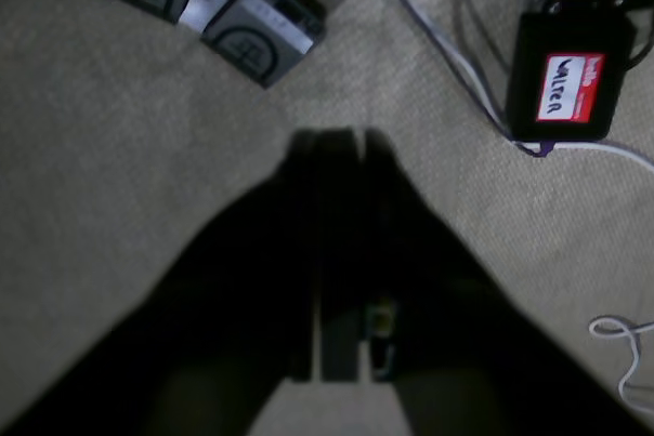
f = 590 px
- What gripper opening do I need for the red-white label (cm)?
- About 5.3 cm
- Work out how far the red-white label is from the camera's viewpoint. [cm]
- About 57.5 cm
